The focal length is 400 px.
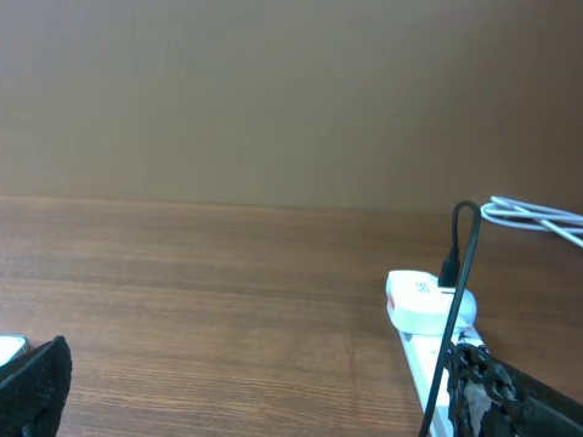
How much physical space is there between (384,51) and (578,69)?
0.266m

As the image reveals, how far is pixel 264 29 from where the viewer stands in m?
0.530

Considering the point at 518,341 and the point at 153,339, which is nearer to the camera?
the point at 153,339

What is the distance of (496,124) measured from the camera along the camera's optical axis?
1.949ft

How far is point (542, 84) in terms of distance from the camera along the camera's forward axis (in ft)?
1.873

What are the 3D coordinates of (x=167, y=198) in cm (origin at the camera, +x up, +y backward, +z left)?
(3.3, -63.6, 20.6)

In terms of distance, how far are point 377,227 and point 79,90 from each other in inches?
19.12

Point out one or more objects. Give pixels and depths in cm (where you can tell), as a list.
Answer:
- cable (457, 302)
- socket (429, 318): 33.9 cm

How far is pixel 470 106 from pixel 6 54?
674 mm

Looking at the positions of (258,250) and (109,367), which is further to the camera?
(258,250)

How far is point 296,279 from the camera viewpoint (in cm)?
45.6

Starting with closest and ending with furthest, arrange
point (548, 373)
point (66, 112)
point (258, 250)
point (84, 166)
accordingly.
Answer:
point (548, 373) → point (258, 250) → point (66, 112) → point (84, 166)

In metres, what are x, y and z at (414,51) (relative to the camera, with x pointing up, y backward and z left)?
(0.227, -0.547, -0.166)

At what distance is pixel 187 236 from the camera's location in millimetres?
533

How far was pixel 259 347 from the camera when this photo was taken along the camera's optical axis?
355 mm

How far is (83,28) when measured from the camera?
0.523m

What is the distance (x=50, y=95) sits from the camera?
1.840 ft

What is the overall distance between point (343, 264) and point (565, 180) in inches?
15.75
